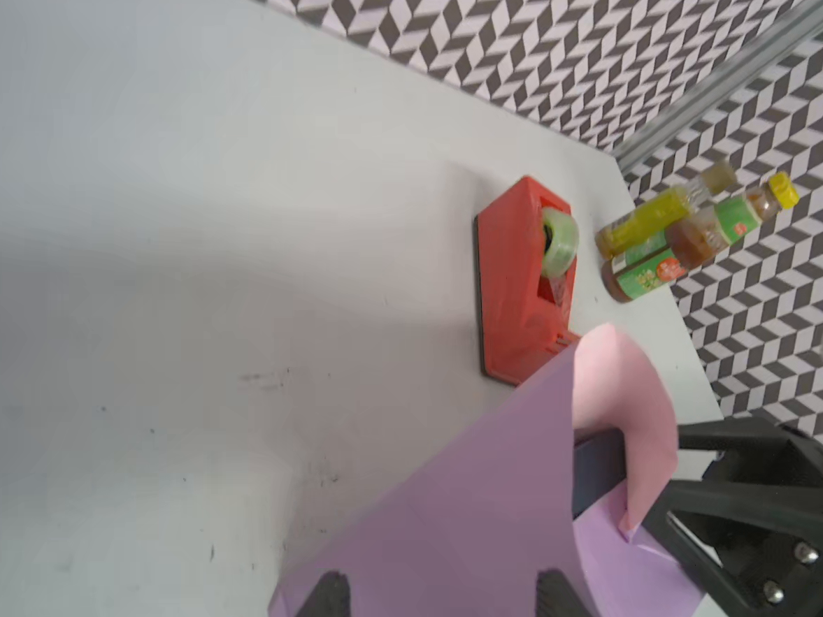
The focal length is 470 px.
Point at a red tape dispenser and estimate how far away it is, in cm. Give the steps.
Pixel: (524, 226)
Endpoints: (478, 282), (573, 279)
Span in pixels = sqrt((573 - 478)^2 + (282 - 279)^2) = 95 px
True span ≈ 7.7 cm
Distance = focal length * true span / span in pixels = 470 * 7.7 / 95 = 38.1 cm
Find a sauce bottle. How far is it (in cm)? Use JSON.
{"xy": [687, 196], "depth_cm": 50.5}
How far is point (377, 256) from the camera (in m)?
0.36
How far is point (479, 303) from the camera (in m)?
0.41
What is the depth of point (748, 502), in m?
0.18
